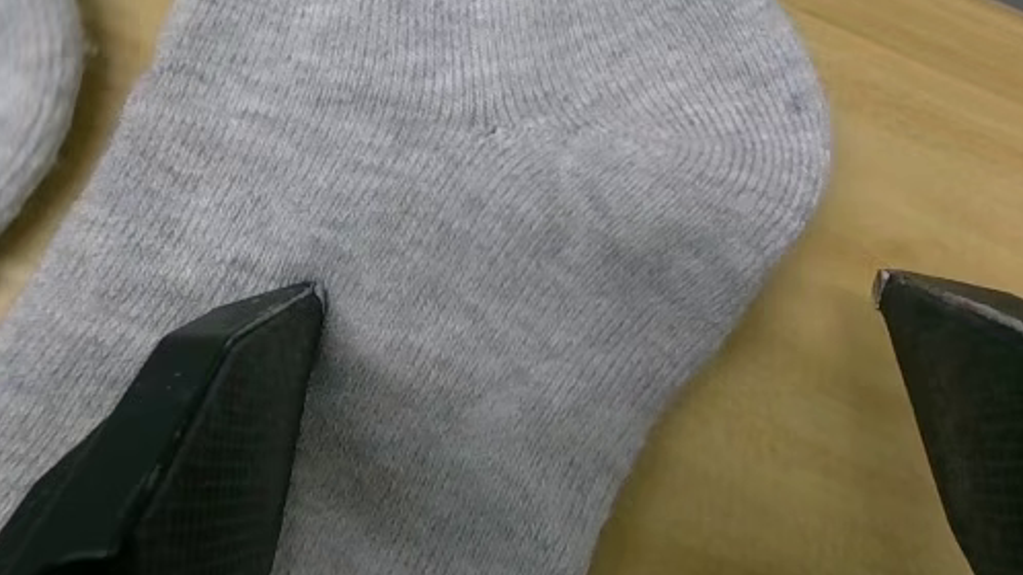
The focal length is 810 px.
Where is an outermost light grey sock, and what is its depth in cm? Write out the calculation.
Position in the image: (473, 284)
Endpoints: (92, 181), (628, 474)
Size in the image = √((628 - 92)² + (474 - 181)²) = 611 px
True size ≈ 8.2 cm
Depth = focal length × true size / size in the image = 810 × 8.2 / 611 = 10.9 cm
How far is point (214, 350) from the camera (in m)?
0.074
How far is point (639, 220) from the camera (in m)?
0.117
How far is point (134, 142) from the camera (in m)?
0.113
